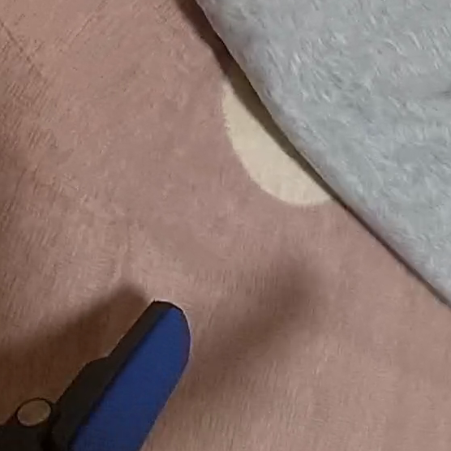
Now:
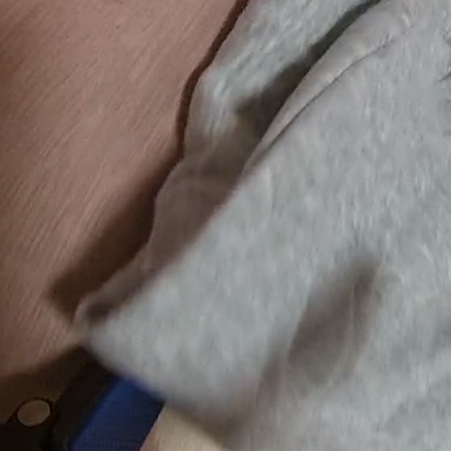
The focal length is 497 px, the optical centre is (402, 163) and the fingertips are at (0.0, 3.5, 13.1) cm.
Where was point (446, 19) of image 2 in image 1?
out of view
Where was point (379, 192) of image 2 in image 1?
out of view
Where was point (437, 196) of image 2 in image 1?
[422, 9]
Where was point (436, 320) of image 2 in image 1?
[427, 88]
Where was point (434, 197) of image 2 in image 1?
[419, 9]
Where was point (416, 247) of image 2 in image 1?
[407, 35]
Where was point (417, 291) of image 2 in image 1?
[410, 63]
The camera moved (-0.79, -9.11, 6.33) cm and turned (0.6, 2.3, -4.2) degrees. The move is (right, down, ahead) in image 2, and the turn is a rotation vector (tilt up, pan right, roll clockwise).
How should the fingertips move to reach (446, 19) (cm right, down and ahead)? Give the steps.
Match in image 1: out of view, so can't triangulate
Depth by eye ≈ 19.3 cm
Right of the camera ≈ 1.7 cm
Down from the camera ≈ -5.8 cm
Offset = (right, down, depth) − fingertips = (1.7, -5.8, 19.3) − (0.0, 3.5, 13.1) = (1.7, -9.3, 6.2) cm
Between the fingers? no
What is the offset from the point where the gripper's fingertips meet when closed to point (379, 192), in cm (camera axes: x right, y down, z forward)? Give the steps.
Match in image 1: out of view, so can't triangulate
Depth by eye ≈ 16.2 cm
Right of the camera = (x − centre x) × depth ÷ focal length = (379 − 402) × 16.2 ÷ 497 = -0.7 cm
Down from the camera = (y − centre y) × depth ÷ focal length = (192 − 163) × 16.2 ÷ 497 = 0.9 cm
Offset = (right, down, depth) − fingertips = (-0.7, 0.9, 16.2) − (0.0, 3.5, 13.1) = (-0.7, -2.6, 3.1) cm
Between the fingers? no
